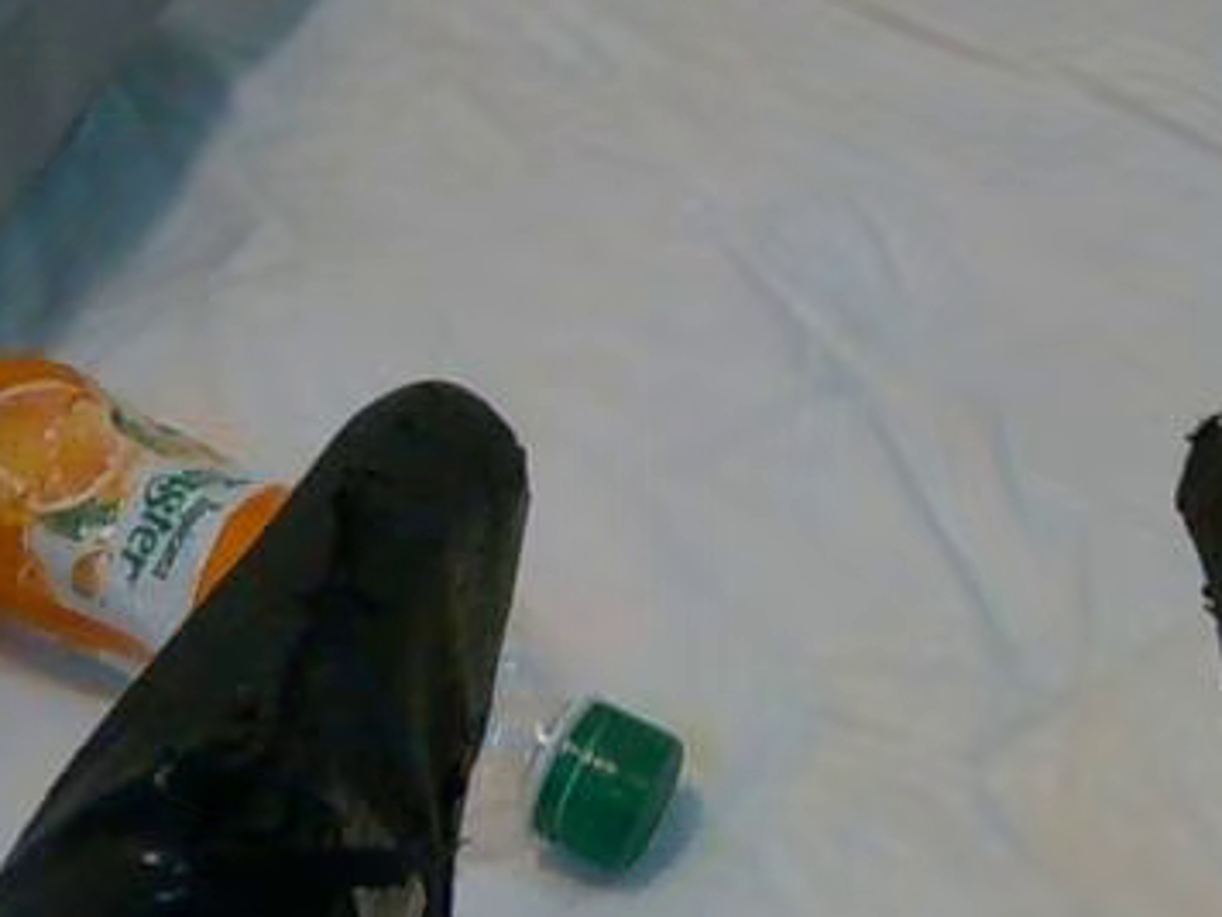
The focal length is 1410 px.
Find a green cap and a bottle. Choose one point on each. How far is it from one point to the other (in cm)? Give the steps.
Green cap: pixel (595, 777), depth ≈ 28.9 cm
Bottle: pixel (108, 516), depth ≈ 30.5 cm
Gap in the image plane ≈ 11.9 cm
Depth gap = 30.5 − 28.9 = 1.6 cm
Distance = √(gap in the image plane² + depth gap²) = √(11.9² + 1.6²) = 12.0 cm
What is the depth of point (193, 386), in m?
0.417
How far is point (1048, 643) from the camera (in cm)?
35.2
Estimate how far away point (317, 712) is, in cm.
6.7
